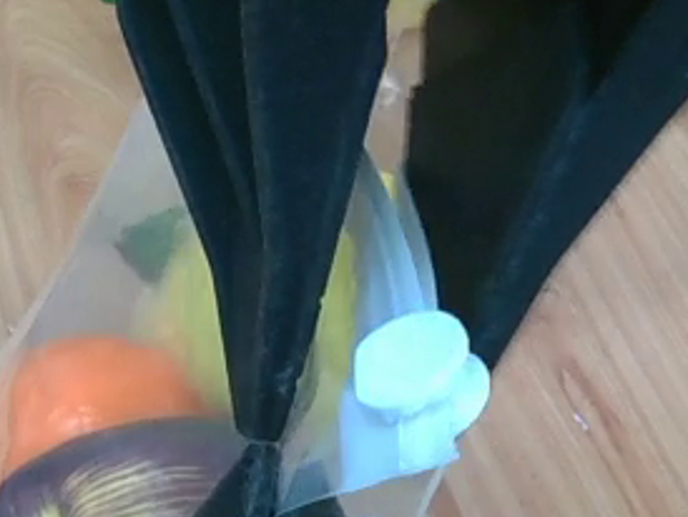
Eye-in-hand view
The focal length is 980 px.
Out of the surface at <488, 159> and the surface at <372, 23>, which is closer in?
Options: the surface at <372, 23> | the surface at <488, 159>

the surface at <372, 23>

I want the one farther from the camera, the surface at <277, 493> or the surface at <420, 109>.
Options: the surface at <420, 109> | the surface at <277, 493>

the surface at <420, 109>

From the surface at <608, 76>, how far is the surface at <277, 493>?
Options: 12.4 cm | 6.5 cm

6.5 cm

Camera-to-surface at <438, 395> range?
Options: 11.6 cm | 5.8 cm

11.6 cm

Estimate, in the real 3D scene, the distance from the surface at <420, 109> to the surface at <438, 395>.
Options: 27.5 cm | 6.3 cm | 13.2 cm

6.3 cm

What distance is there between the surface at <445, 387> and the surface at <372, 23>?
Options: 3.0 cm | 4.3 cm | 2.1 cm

4.3 cm

